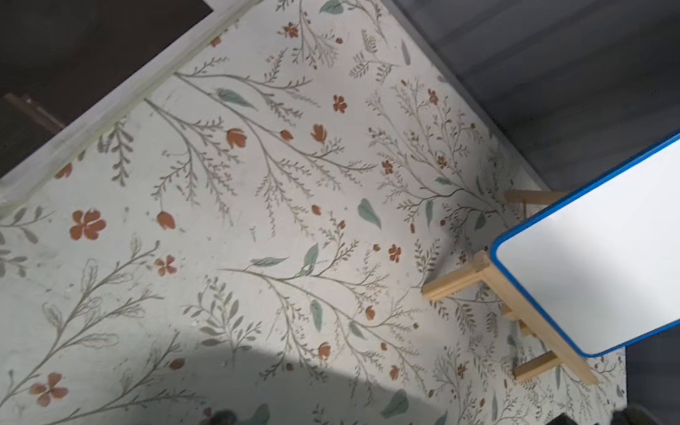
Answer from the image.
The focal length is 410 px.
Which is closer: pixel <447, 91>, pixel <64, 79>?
pixel <64, 79>

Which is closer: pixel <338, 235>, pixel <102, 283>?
pixel <102, 283>

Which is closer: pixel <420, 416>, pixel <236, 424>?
pixel <236, 424>

